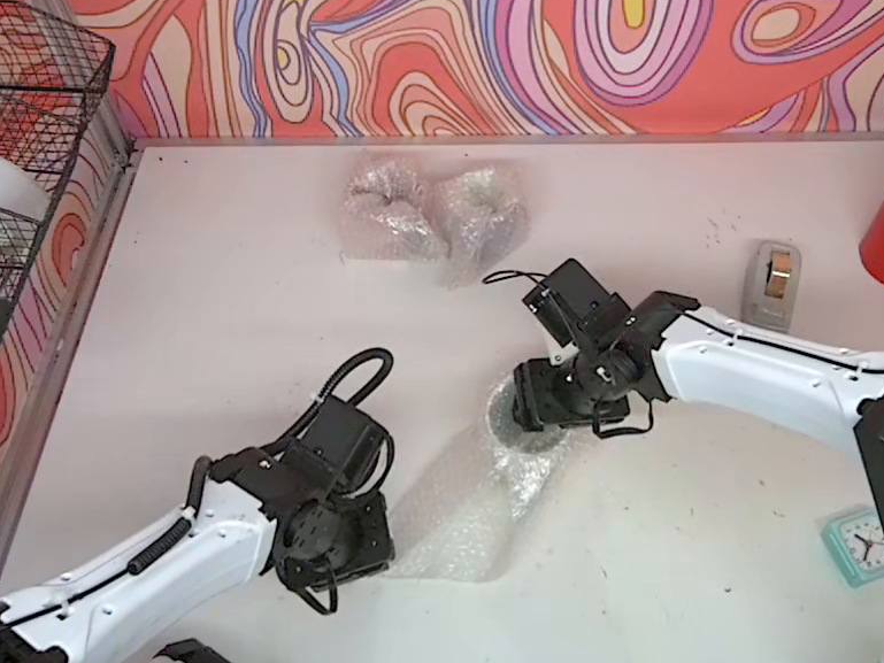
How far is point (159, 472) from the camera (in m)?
0.585
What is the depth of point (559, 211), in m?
1.159
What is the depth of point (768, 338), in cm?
59.6
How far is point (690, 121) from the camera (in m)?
1.246
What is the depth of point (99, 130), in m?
1.206
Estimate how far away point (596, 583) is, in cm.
83.7
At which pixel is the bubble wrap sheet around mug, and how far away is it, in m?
(393, 210), 1.013 m
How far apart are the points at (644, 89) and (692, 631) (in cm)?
70.8
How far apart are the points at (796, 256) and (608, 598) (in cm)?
47.0
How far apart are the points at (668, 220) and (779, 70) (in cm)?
27.3
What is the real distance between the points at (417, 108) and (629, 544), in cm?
66.3
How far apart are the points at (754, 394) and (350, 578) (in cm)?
40.9
